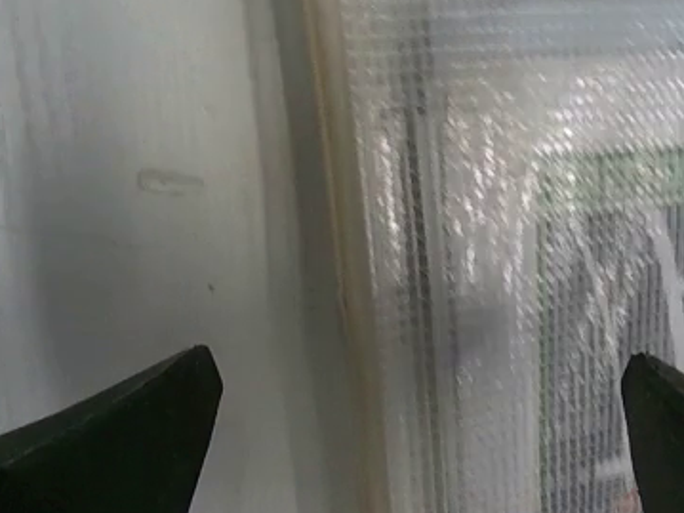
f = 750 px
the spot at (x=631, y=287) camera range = 179 millimetres
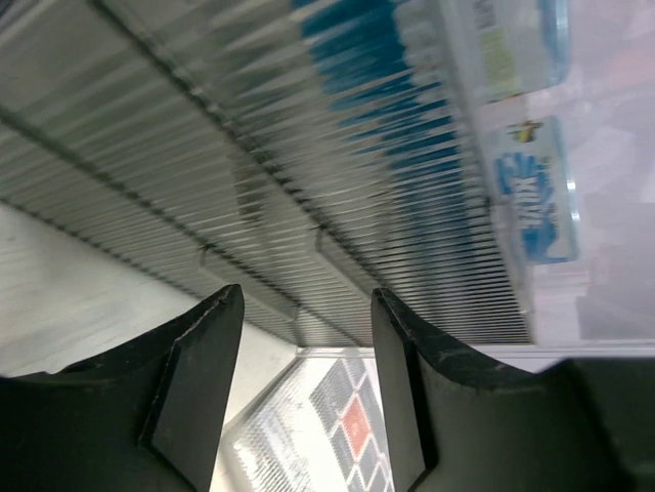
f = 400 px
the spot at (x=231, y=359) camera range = 130 millimetres
